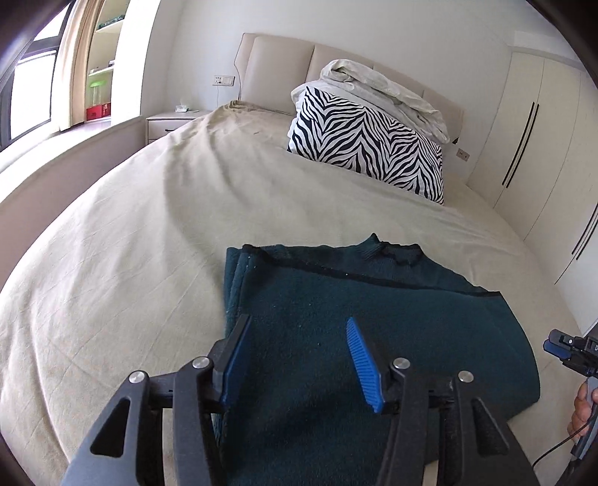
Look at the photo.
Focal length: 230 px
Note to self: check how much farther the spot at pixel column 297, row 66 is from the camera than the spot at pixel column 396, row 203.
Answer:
About 24.9 inches.
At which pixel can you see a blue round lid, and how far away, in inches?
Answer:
No blue round lid in view.
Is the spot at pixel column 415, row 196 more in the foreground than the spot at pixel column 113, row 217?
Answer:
Nope.
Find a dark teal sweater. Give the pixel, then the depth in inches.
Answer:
column 317, row 336, 7.8 inches
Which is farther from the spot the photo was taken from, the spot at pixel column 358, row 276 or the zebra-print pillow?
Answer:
The zebra-print pillow.
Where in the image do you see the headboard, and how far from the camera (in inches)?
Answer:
column 280, row 71, 47.1 inches
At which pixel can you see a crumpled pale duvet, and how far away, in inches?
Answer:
column 385, row 93, 27.9 inches
